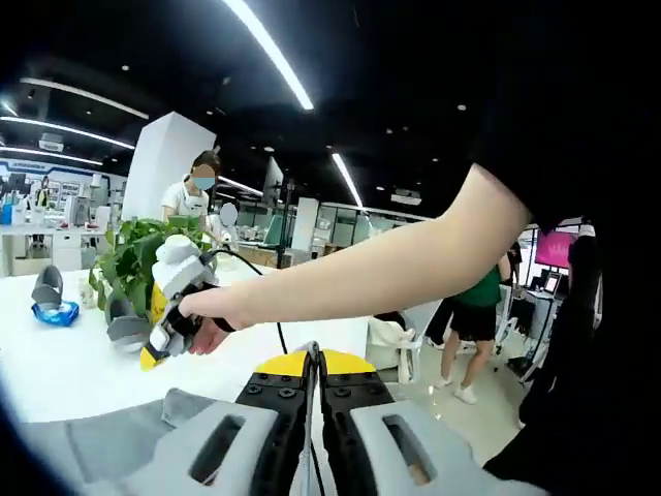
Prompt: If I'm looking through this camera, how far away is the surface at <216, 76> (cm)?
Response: Approx. 183.9cm.

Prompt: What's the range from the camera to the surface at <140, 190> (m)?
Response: Approx. 2.275m.

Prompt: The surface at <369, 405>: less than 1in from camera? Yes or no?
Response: No.

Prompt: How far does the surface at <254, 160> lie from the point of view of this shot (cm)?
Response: Approx. 433.2cm.

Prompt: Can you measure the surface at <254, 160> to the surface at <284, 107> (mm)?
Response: Approx. 1980mm.

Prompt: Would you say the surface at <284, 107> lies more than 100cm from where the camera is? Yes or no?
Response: Yes.

